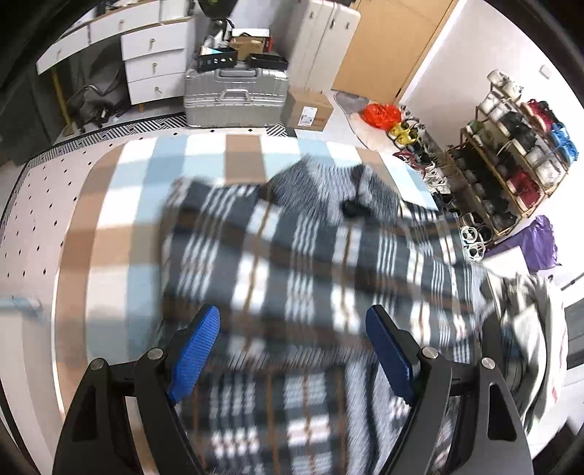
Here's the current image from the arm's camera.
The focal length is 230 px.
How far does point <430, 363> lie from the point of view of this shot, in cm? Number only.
6
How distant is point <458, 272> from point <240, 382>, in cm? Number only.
33
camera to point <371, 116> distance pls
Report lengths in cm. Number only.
132
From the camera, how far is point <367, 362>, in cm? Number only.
19
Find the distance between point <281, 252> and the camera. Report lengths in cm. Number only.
22
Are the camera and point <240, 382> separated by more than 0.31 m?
Nope.
